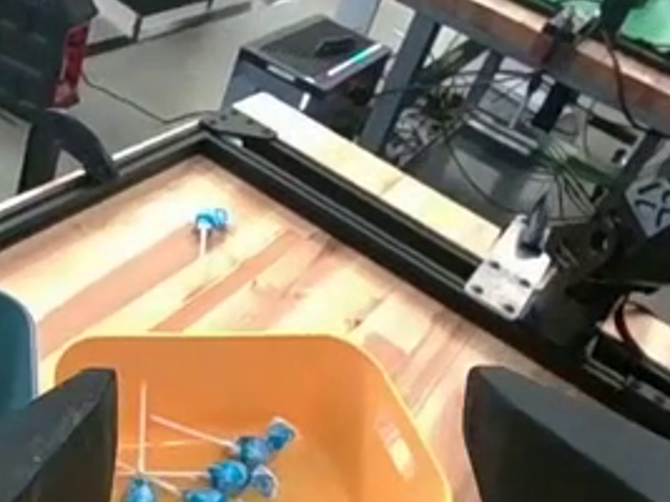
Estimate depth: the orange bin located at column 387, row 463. about 48.5 cm
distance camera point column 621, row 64 about 168.1 cm
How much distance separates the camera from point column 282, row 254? about 71.0 cm
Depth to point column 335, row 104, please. about 193.7 cm
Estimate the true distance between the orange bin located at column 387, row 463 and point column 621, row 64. about 139.4 cm
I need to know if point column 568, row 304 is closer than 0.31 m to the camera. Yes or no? no
